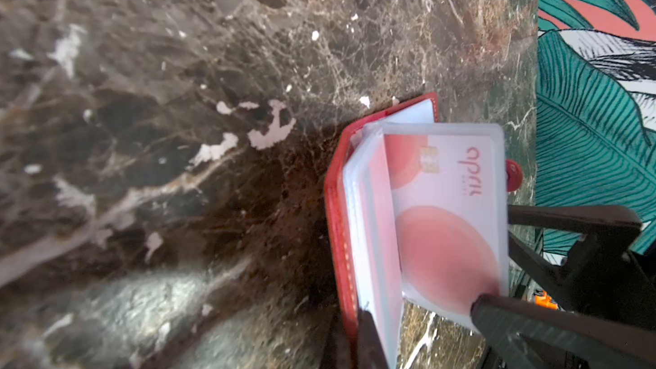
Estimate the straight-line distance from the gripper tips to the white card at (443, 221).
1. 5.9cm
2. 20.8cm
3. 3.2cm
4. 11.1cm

1.

